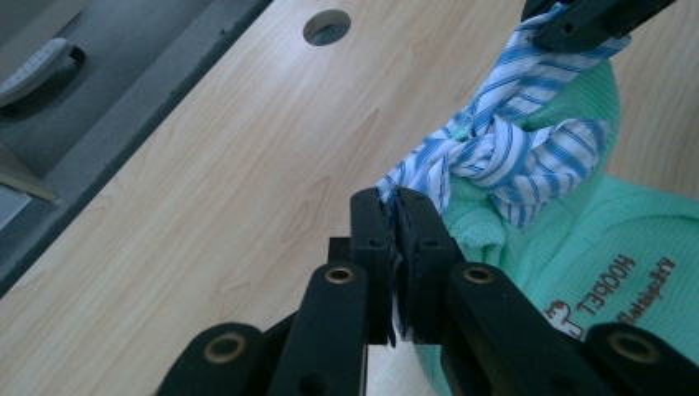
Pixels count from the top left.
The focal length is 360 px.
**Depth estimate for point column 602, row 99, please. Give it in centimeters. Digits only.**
12.7

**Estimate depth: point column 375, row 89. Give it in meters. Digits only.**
0.307

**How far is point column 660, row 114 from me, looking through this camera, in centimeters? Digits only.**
24.2

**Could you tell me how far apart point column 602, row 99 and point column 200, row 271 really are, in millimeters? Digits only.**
268

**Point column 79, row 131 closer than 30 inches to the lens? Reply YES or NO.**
NO.

